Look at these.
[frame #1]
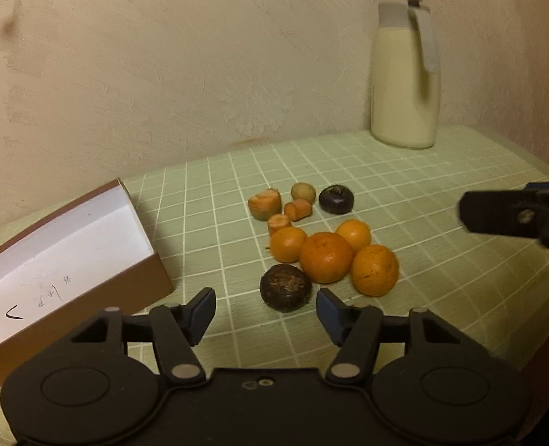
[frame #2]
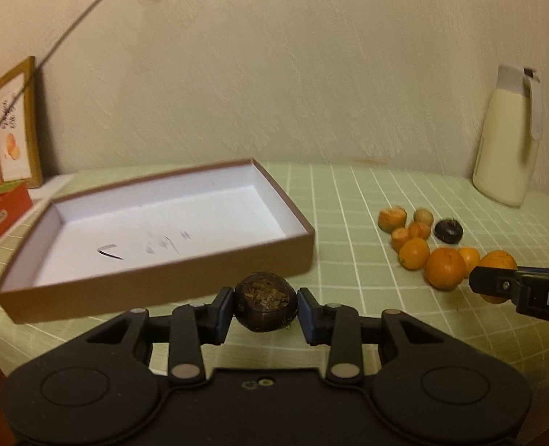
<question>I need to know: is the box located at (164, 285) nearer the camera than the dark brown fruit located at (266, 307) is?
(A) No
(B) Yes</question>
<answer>A</answer>
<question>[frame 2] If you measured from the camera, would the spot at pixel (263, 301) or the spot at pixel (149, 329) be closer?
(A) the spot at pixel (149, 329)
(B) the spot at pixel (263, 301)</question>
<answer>A</answer>
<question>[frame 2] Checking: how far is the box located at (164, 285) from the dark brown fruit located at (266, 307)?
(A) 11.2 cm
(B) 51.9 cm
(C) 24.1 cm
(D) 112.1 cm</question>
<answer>A</answer>
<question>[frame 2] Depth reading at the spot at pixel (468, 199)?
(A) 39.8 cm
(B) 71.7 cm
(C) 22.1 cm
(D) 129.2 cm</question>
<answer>A</answer>
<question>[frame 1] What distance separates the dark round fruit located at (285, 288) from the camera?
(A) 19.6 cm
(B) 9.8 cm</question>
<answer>A</answer>
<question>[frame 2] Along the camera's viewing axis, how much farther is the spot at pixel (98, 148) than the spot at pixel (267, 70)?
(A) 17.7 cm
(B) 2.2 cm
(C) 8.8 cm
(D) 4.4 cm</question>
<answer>C</answer>
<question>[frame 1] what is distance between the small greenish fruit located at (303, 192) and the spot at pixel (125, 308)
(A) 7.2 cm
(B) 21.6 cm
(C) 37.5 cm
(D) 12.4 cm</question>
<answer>B</answer>
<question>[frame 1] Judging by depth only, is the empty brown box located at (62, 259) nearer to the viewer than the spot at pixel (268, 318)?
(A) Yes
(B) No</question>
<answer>B</answer>
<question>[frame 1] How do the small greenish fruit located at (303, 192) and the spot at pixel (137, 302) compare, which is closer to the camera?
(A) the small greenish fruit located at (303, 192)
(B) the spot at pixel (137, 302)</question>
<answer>B</answer>
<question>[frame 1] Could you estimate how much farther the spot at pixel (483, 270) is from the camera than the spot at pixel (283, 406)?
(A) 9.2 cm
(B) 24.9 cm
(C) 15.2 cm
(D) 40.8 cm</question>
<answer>C</answer>
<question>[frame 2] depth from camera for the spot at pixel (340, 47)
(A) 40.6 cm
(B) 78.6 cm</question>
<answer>A</answer>
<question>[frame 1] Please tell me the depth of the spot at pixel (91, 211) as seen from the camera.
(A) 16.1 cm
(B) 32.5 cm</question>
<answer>B</answer>
